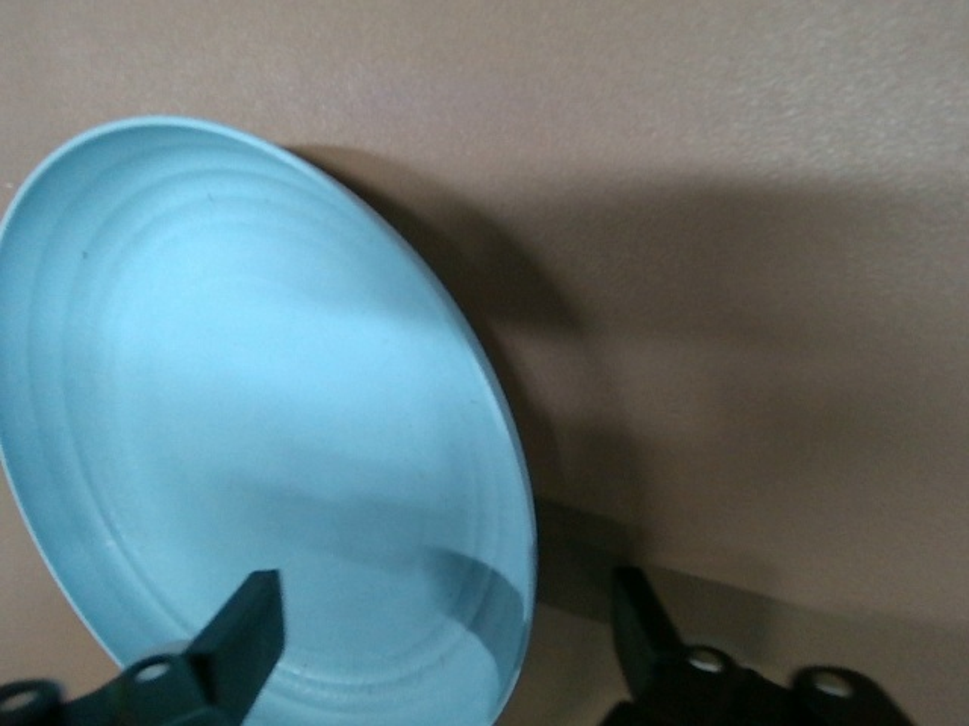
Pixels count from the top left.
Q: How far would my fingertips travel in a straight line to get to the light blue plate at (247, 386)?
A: 87 mm
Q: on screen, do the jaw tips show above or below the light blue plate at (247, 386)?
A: below
